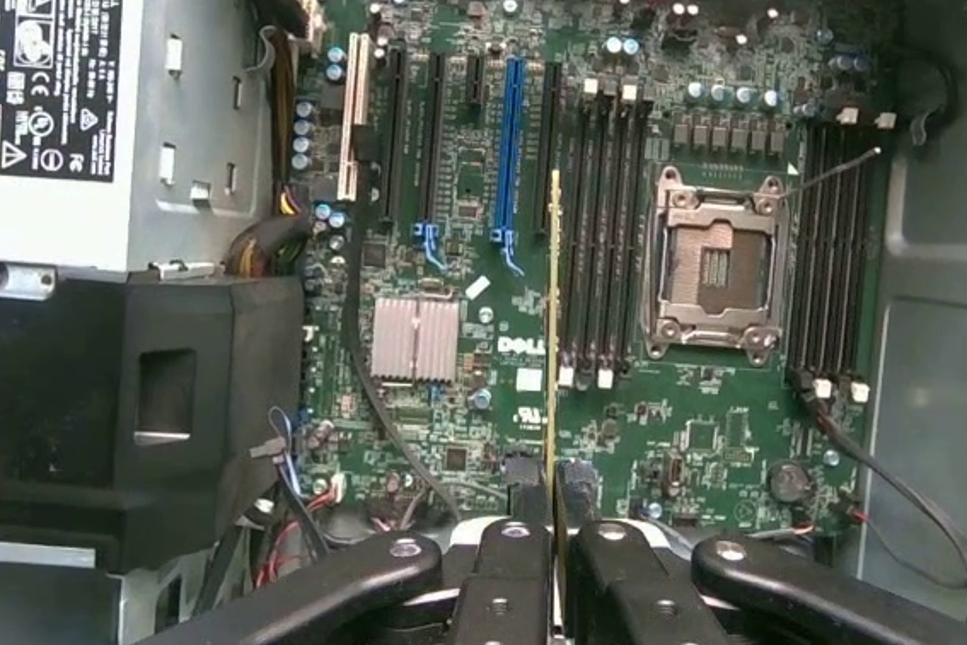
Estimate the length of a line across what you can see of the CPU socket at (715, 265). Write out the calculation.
Physical span ≈ 8.4 cm
Edge pixels: (710, 346), (720, 189)
Span in the image = √((720 - 710)² + (346 - 189)²) = 157 px
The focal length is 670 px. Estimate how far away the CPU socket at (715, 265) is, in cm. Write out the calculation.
Depth = focal length × physical span / span in the image = 670 × 8.4 / 157 = 35.8 cm
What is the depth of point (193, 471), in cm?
23.5
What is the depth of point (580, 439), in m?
0.363
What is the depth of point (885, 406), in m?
0.352
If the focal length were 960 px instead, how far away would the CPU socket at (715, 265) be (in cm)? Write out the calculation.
Depth = focal length × physical span / span in the image = 960 × 8.4 / 157 = 51.4 cm
